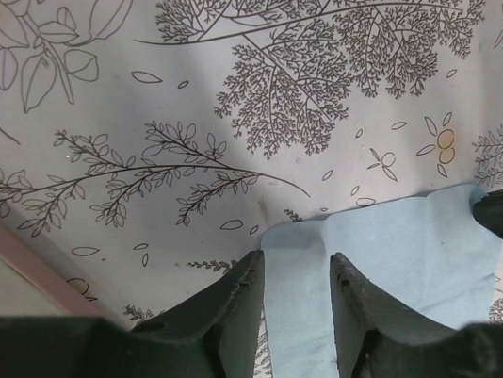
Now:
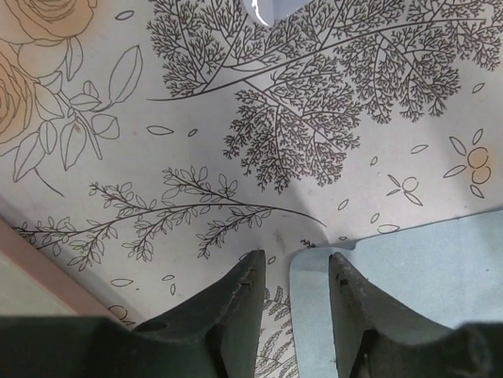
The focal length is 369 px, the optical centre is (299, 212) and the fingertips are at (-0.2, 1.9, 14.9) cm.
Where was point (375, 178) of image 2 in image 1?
[358, 151]
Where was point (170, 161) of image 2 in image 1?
[154, 114]
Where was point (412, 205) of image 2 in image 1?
[388, 179]
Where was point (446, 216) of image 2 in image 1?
[415, 192]
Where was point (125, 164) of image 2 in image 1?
[102, 112]
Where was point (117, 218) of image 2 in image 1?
[86, 175]
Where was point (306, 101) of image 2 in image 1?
[302, 65]
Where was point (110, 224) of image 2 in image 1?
[77, 182]
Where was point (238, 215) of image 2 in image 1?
[224, 179]
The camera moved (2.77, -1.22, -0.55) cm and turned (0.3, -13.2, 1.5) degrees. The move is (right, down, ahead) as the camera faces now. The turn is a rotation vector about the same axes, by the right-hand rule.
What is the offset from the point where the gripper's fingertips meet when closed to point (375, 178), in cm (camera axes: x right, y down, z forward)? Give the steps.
In image 1: (358, 151)
Lens distortion: small
Without the rotation = (358, 151) rotated by (-0.3, 13.2, -1.5) degrees = (448, 146)
Disparity in x = 448 − 375 = 73 px
Pixels from centre = 448 − 299 = 149 px
Depth = (focal length × move right − pixels from centre × move ahead) ÷ disparity = (369 × 2.77 − 149 × (-0.55)) ÷ 73 = (1022.13 − (-81.95)) ÷ 73 = 1104.08 ÷ 73 = 15.1 cm
Right of the camera = (x − centre x) × depth ÷ focal length = (375 − 299) × 15.1 ÷ 369 = 3.1 cm
Down from the camera = (y − centre y) × depth ÷ focal length = (178 − 212) × 15.1 ÷ 369 = -1.4 cm
Offset = (right, down, depth) − fingertips = (3.1, -1.4, 15.1) − (-0.2, 1.9, 14.9) = (3.3, -3.3, 0.2) cm
Would the fingertips close on that exact spot? no
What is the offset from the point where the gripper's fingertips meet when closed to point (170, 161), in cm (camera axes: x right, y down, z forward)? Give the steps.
In image 1: (154, 114)
Lens distortion: small
Without the rotation = (154, 114) rotated by (-0.3, 13.2, -1.5) degrees = (243, 124)
Disparity in x = 243 − 170 = 73 px
Pixels from centre = 243 − 299 = -56 px
Depth = (focal length × move right − pixels from centre × move ahead) ÷ disparity = (369 × 2.77 − (-56) × (-0.55)) ÷ 73 = (1022.13 − 30.8) ÷ 73 = 991.33 ÷ 73 = 13.6 cm
Right of the camera = (x − centre x) × depth ÷ focal length = (170 − 299) × 13.6 ÷ 369 = -4.8 cm
Down from the camera = (y − centre y) × depth ÷ focal length = (161 − 212) × 13.6 ÷ 369 = -1.9 cm
Offset = (right, down, depth) − fingertips = (-4.8, -1.9, 13.6) − (-0.2, 1.9, 14.9) = (-4.6, -3.8, -1.3) cm
Would the fingertips close on that exact spot? no
